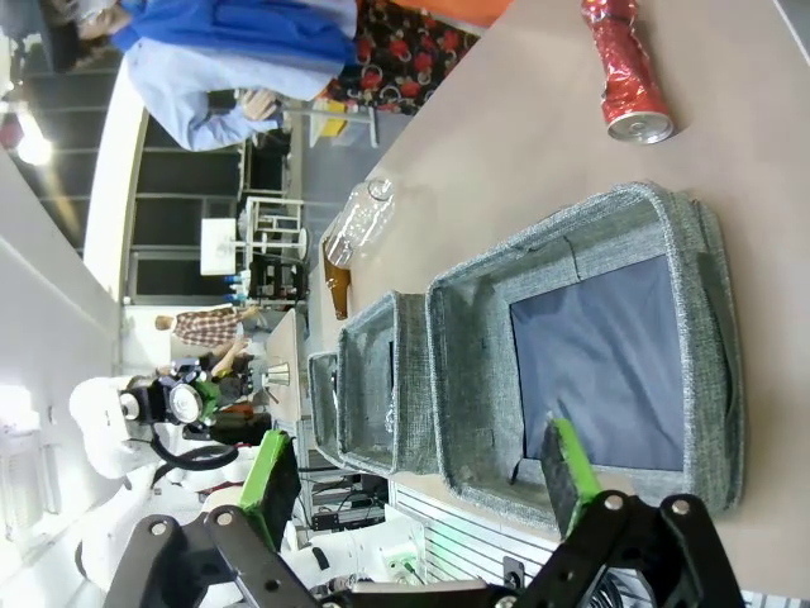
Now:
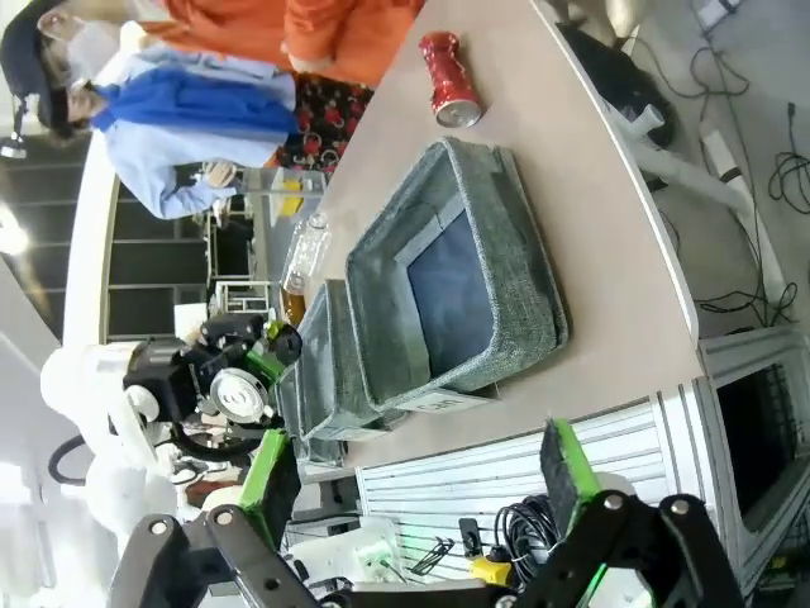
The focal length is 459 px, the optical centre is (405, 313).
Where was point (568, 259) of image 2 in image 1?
[770, 408]
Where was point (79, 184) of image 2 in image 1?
[111, 90]
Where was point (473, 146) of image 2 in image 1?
[673, 197]
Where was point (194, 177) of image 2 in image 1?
[229, 106]
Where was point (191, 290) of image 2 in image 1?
[221, 202]
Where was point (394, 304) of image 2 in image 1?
[484, 346]
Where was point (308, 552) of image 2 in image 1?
[328, 543]
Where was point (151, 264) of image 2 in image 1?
[181, 174]
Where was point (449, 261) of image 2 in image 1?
[580, 321]
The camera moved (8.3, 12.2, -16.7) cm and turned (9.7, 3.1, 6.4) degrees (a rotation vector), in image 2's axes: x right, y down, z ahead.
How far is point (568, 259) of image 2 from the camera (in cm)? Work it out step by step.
Same point in image 1: (770, 408)
Lens distortion: too large to triangulate
Estimated depth ≈ 39.2 cm
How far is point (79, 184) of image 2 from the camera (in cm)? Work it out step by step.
Same point in image 1: (111, 90)
Lens distortion: too large to triangulate
Estimated depth ≈ 540.0 cm
